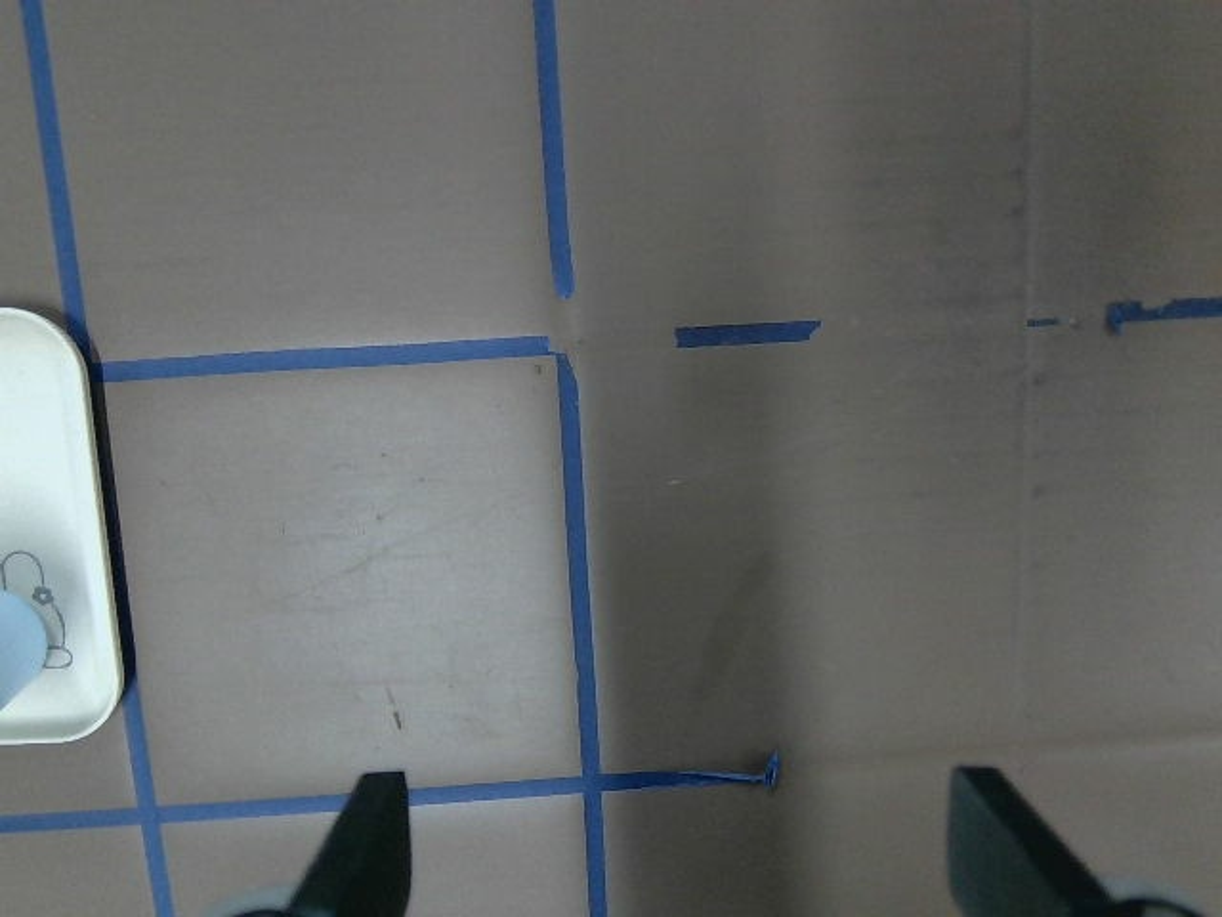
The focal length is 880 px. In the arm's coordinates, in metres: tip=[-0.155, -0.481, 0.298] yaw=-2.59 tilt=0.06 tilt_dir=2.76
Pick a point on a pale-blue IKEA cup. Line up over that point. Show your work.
Pale-blue IKEA cup: at (23, 631)
Where the gripper would land: (618, 482)
Gap right in the image ~ -0.300 m
Gap up in the image ~ -0.068 m
Image right, in the arm's axes = (cos(yaw), sin(yaw)) = (cos(-2.59), sin(-2.59)) = (-0.852, -0.524)
Image up, in the arm's axes = (-sin(yaw), cos(yaw)) = (0.524, -0.852)
Move = gap right * image right + gap up * image up = -0.300 * (-0.852, -0.524) + (-0.068) * (0.524, -0.852) = (0.220, 0.215) m
Goal = tip + move = (-0.155, -0.481) + (0.220, 0.215) = (0.065, -0.266) m
Distance to move = sqrt(0.220**2 + 0.215**2) = 0.308 m
Lined up to begin with (within 0.02 m)? 0.308 >= 0.02, so no
